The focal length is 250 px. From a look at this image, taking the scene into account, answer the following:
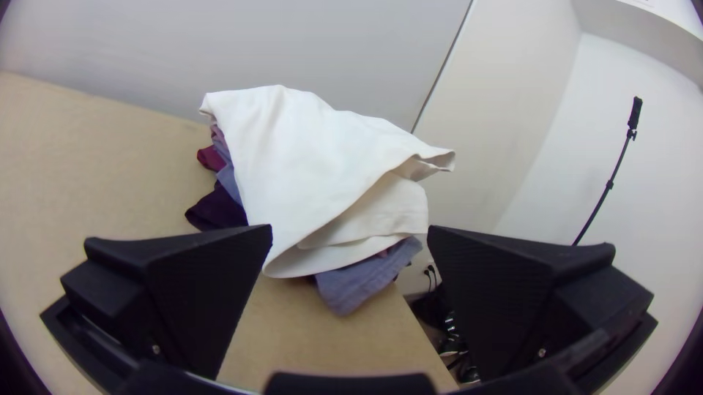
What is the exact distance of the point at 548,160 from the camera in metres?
1.11

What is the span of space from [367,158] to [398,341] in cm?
18.7

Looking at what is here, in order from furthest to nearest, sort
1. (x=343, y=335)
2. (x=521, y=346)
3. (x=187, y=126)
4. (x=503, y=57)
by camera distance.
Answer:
(x=503, y=57)
(x=187, y=126)
(x=343, y=335)
(x=521, y=346)

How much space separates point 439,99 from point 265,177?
2.217 ft

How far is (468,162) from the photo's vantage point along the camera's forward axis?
93.7 cm

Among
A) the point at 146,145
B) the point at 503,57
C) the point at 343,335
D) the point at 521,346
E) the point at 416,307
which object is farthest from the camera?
the point at 416,307

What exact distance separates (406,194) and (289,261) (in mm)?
126

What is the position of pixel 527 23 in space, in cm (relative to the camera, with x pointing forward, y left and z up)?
(72.6, -73.1, 60.3)

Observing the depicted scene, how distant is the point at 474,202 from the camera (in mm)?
1090

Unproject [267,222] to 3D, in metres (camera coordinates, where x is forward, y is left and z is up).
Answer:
(0.198, 0.070, -0.045)

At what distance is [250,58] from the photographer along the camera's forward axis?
507mm

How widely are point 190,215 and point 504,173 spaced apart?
1.27m

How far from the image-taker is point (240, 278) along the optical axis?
0.07m

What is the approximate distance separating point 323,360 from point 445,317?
4.644ft

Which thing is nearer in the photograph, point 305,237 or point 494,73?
point 305,237

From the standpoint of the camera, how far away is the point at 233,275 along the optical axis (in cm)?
7.1

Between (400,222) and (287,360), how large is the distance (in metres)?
0.16

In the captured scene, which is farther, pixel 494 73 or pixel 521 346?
pixel 494 73

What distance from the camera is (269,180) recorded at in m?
0.22

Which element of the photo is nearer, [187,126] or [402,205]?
[402,205]

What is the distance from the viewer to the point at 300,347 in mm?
166

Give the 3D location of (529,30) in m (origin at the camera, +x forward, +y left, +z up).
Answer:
(0.747, -0.752, 0.582)

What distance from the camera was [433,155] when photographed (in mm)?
251
